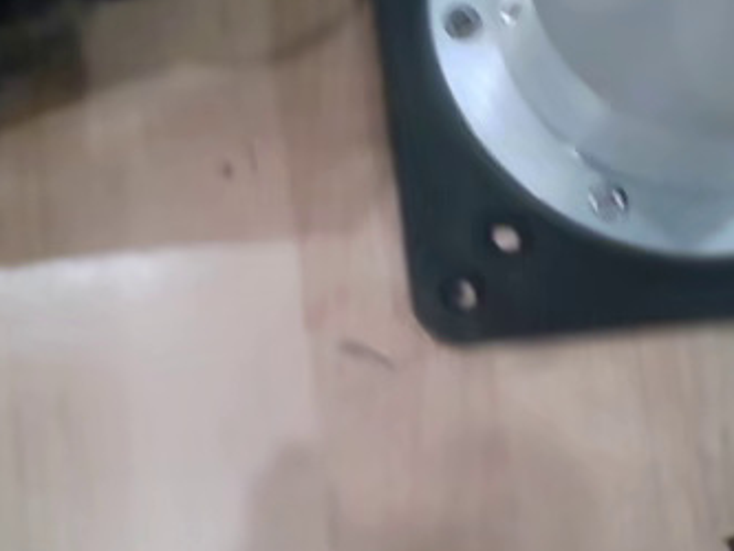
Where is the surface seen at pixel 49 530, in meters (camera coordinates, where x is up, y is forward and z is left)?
(-0.056, 0.299, 0.070)

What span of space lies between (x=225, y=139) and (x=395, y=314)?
58 millimetres

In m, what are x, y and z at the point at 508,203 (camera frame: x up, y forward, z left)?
(0.017, 0.311, -0.033)

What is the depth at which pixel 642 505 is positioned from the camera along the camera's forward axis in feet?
1.006

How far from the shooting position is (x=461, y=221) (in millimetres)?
314

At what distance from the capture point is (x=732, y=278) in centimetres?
29.7

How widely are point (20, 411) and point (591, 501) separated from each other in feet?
0.427

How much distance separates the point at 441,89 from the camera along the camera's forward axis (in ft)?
1.047

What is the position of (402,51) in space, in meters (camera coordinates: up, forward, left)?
(0.054, 0.322, -0.009)

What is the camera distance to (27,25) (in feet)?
0.846

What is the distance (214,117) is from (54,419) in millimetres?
80

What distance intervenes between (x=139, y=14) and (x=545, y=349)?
12.7 cm

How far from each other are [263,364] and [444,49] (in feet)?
0.277

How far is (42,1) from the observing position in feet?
0.819

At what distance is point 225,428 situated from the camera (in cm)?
30.6

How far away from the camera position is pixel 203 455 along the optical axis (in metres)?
0.304

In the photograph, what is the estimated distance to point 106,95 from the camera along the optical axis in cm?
32.1

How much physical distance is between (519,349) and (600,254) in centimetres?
3.0
